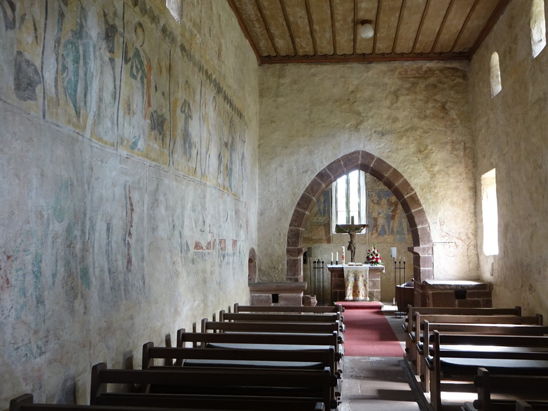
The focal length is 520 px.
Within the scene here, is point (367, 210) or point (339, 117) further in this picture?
point (367, 210)

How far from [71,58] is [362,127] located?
25.6 feet

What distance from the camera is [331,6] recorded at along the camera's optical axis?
8.41 m

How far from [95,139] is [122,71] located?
2.52 feet

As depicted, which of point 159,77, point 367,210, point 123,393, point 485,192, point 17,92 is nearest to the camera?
point 17,92

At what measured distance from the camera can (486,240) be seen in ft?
31.6

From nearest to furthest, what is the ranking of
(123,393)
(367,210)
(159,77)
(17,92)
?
(17,92) → (123,393) → (159,77) → (367,210)

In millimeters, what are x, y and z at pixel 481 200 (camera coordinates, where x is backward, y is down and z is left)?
(-9741, -94, -3954)

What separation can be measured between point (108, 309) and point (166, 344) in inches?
53.4

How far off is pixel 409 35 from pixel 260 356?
7258 millimetres

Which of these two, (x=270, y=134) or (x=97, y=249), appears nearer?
(x=97, y=249)

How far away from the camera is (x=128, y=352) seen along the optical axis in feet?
13.9

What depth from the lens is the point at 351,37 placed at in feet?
31.5

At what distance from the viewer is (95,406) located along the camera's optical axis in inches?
102

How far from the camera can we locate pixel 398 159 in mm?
10404

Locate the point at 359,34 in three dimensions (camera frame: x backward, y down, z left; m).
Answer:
(-9.31, -3.10, -1.55)

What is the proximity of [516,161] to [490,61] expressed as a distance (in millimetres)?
2304

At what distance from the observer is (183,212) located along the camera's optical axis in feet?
18.3

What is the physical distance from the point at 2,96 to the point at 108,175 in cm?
125

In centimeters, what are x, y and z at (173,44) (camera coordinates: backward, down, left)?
(-540, -166, 103)

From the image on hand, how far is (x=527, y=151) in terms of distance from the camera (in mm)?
7169

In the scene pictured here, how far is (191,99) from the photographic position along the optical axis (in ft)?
19.5

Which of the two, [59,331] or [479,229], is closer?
[59,331]
